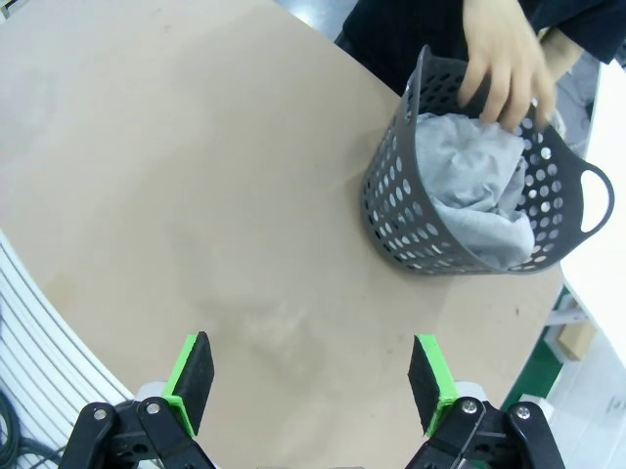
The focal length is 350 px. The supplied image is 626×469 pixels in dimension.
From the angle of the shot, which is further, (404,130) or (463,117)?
(463,117)

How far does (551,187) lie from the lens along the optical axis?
1.231 ft

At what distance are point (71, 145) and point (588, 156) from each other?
1131mm

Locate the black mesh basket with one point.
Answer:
[391,199]

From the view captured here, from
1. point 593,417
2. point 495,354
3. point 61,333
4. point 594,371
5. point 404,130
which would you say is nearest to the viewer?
point 404,130

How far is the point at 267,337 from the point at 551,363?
5.077ft

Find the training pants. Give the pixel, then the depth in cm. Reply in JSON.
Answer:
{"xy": [479, 191], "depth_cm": 37.5}

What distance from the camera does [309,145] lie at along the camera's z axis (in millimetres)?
487

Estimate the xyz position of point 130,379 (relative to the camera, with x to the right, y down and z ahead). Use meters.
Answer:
(-0.223, 0.164, 0.370)

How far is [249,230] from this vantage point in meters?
0.44

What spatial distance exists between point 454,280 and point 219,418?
1.238ft

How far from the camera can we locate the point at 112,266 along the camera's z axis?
0.39 m

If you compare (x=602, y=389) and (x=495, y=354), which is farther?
(x=602, y=389)

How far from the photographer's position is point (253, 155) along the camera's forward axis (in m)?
0.47

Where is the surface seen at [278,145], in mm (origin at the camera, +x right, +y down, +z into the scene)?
(-49, -139, 477)

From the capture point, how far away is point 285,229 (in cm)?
45.4

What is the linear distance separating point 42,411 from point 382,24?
777 millimetres

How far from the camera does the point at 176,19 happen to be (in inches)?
19.18

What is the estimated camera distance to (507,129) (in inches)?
14.31
